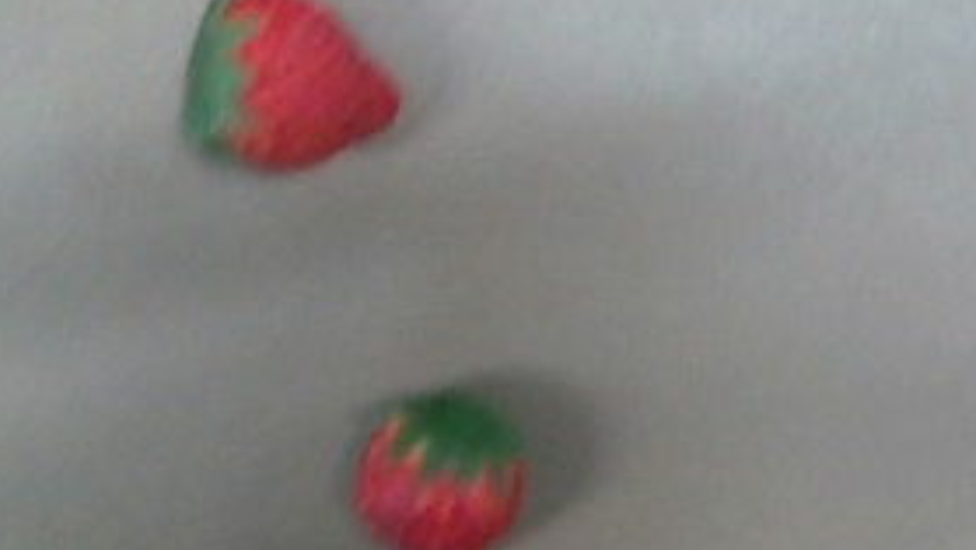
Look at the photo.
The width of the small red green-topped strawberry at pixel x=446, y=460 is 3 centimeters.
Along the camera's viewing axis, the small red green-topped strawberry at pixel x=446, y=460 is 26 centimeters out.
